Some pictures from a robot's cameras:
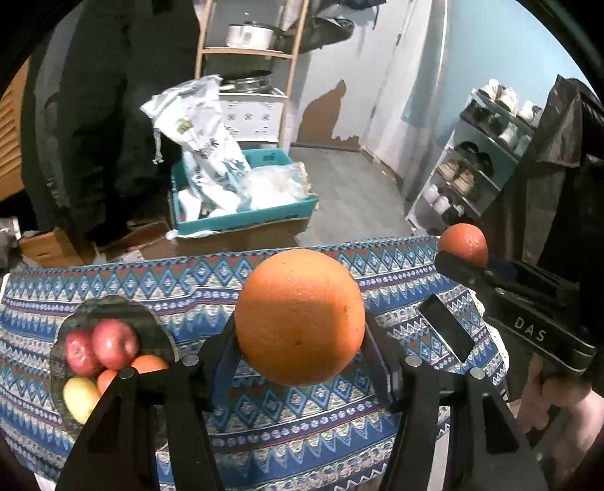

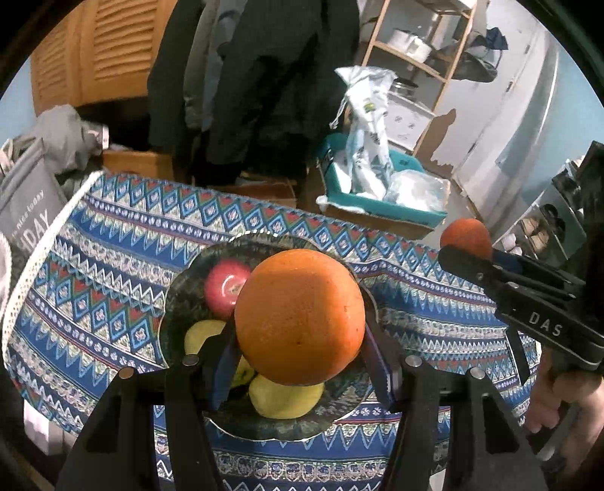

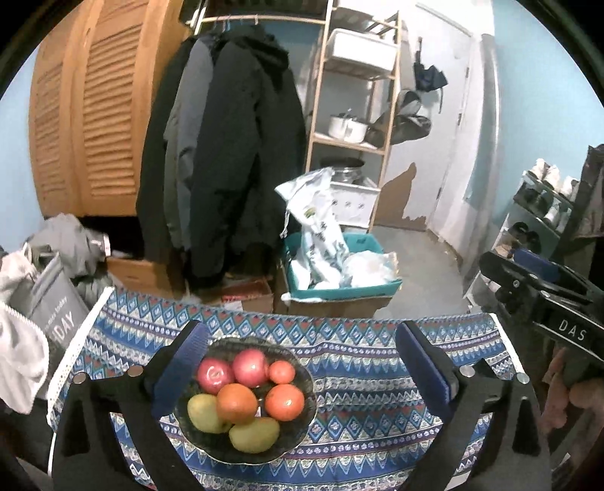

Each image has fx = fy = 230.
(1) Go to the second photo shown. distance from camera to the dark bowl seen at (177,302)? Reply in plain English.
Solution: The dark bowl seen at (177,302) is at a depth of 232 mm.
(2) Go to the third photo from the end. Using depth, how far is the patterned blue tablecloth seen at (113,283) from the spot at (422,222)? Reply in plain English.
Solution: Straight-line distance, the patterned blue tablecloth seen at (113,283) to the spot at (422,222): 1423 mm.
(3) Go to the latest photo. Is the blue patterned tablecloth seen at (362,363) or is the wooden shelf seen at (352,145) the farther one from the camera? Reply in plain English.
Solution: Between the wooden shelf seen at (352,145) and the blue patterned tablecloth seen at (362,363), the one that lies farther from the camera is the wooden shelf.
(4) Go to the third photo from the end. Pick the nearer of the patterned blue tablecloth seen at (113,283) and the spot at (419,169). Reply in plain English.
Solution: Of the patterned blue tablecloth seen at (113,283) and the spot at (419,169), nearest the camera position is the patterned blue tablecloth seen at (113,283).
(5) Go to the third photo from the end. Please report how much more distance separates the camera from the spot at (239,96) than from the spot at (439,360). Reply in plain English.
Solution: The camera's distance to the spot at (239,96) is greater than its distance to the spot at (439,360) by 197 mm.
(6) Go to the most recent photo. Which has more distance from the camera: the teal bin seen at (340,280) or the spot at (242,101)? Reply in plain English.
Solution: From the camera's viewpoint, the farther of the spot at (242,101) and the teal bin seen at (340,280) is the teal bin seen at (340,280).
